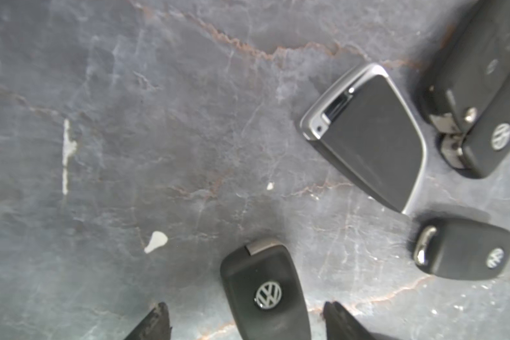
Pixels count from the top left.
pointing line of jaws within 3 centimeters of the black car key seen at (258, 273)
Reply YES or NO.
YES
